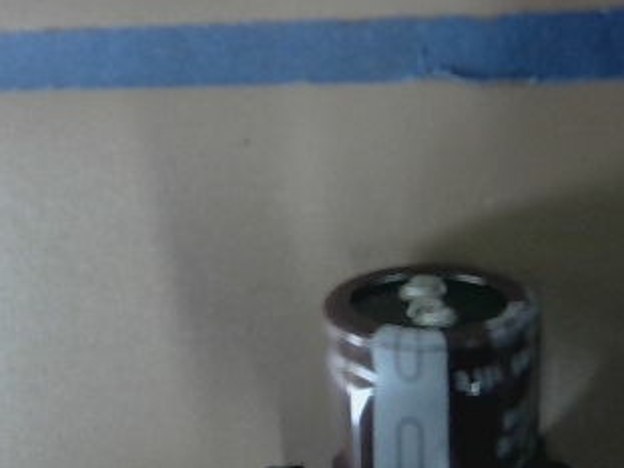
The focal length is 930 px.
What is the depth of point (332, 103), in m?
0.142
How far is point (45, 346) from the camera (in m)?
0.167
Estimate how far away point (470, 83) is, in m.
0.136
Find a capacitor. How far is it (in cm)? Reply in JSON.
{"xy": [432, 346], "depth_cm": 11.9}
